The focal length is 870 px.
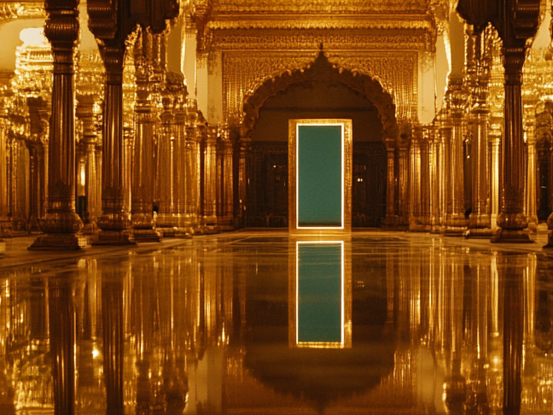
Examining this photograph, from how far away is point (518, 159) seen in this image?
487 inches

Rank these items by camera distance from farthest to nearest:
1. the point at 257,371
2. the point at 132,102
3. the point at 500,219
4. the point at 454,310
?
the point at 132,102
the point at 500,219
the point at 454,310
the point at 257,371

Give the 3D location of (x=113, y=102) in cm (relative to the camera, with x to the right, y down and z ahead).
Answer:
(-225, -146, 1231)

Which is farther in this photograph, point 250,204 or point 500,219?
point 250,204

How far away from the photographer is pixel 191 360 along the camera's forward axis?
1883mm

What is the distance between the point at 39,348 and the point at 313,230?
87.3 feet

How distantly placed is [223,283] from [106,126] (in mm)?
8191

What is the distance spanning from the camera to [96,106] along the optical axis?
22.3 meters

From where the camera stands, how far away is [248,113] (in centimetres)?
2694

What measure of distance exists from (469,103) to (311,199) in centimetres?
1450

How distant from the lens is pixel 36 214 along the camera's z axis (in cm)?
2953

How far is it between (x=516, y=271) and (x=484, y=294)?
195cm

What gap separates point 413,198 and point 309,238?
8.27m

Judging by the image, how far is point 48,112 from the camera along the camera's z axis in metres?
26.5

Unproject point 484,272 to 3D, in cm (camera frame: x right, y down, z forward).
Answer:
(133, 42, 552)

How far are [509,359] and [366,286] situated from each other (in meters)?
2.49

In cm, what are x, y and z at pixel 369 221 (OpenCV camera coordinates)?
(348, 53, 3225)

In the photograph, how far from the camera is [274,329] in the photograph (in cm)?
250

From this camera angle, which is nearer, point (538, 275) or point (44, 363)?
point (44, 363)

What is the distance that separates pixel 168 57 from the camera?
61.6 feet

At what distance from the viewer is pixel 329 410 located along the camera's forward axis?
132 cm

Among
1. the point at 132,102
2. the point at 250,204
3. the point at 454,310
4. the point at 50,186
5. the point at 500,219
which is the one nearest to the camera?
the point at 454,310

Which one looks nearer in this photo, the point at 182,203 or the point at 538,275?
the point at 538,275
